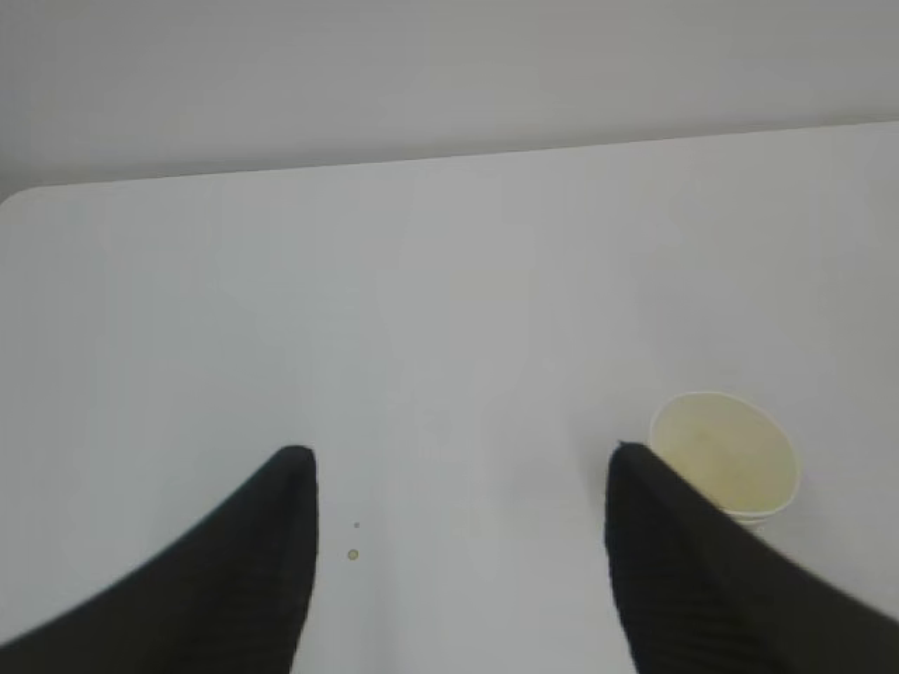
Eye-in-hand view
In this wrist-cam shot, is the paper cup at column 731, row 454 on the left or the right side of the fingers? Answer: Right
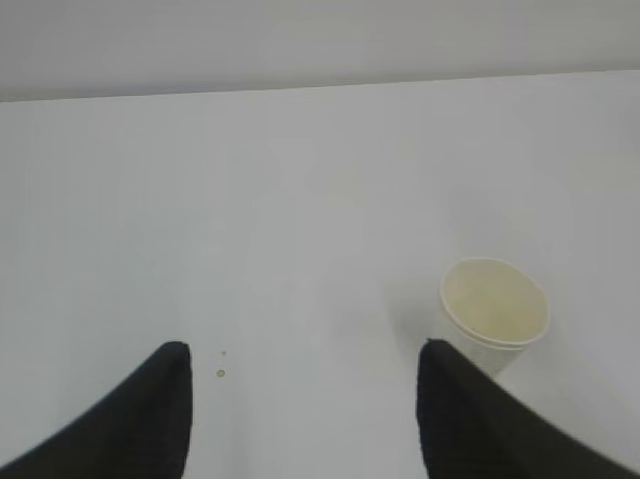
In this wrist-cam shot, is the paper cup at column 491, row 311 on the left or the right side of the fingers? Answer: Right
